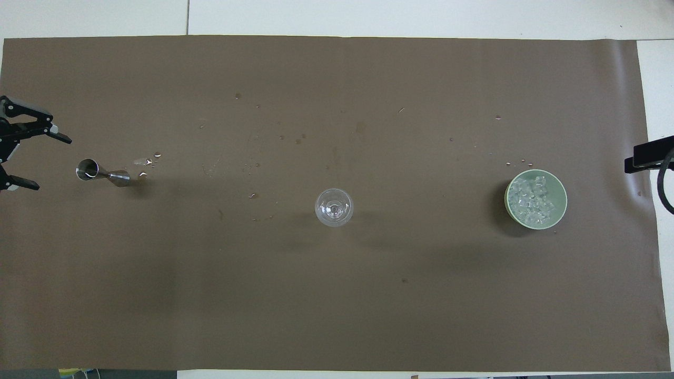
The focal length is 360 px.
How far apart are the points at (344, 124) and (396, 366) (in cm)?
57.2
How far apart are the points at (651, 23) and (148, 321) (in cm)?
141.7
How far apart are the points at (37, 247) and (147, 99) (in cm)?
43.0
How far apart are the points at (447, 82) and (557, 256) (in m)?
0.49
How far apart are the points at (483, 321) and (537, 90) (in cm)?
56.8
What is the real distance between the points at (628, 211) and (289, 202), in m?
0.80
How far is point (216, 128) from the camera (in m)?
0.88
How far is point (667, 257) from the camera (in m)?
0.84
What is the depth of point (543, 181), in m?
0.82
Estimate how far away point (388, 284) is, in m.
0.84
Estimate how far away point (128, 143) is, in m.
0.87
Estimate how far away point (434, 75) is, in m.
0.89
